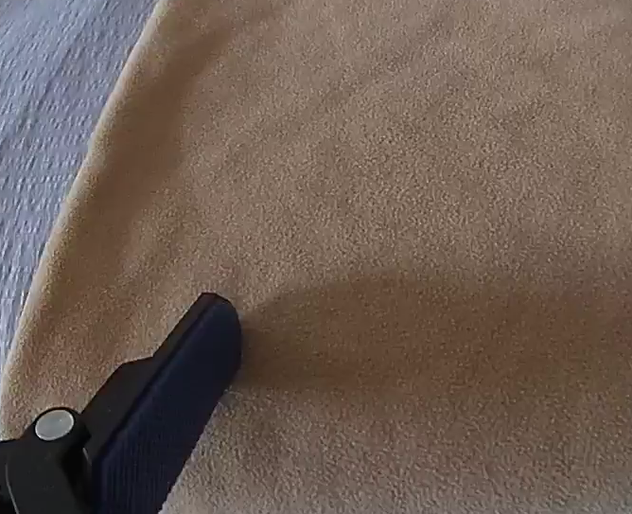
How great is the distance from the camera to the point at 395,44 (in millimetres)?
149

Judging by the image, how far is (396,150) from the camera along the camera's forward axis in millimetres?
134

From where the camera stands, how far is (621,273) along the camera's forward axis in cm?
10.9

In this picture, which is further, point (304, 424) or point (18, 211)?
point (18, 211)

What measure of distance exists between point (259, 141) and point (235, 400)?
0.063 m

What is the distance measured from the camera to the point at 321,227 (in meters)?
0.130

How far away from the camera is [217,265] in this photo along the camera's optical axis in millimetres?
132

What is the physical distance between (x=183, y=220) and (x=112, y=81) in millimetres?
65

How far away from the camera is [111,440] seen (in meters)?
0.080

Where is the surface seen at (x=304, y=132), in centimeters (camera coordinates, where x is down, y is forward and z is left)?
(-3.0, 14.2, 0.3)

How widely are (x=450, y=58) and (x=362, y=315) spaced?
0.072 m

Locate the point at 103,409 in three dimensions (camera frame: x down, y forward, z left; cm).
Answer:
(2.5, 8.7, 3.4)

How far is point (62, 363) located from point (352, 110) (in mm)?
94

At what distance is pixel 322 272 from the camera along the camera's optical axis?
125 mm

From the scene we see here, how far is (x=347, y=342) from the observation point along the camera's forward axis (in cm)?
11.8

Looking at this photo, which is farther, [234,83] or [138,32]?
[138,32]

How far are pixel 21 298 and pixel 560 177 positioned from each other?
14.1 centimetres

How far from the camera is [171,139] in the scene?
5.85 inches

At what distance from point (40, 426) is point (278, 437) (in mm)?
48

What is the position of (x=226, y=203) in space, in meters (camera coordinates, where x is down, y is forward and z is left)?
(-0.012, 0.138, 0.021)

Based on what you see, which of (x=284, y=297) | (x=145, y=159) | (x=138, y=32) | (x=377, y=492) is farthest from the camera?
(x=138, y=32)

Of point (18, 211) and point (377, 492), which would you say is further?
point (18, 211)

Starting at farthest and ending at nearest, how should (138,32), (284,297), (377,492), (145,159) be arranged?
(138,32) → (145,159) → (284,297) → (377,492)
